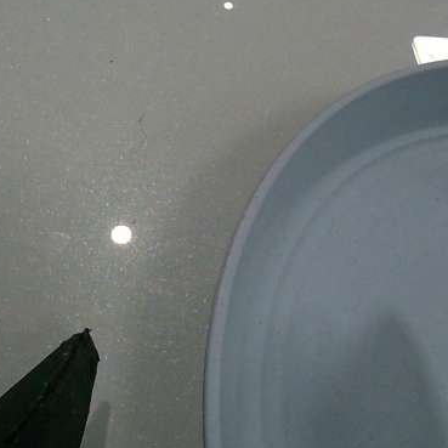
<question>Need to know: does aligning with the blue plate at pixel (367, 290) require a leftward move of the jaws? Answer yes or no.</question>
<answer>No.</answer>
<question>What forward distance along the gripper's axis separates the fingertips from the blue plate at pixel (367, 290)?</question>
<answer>Something like 0.029 m.</answer>
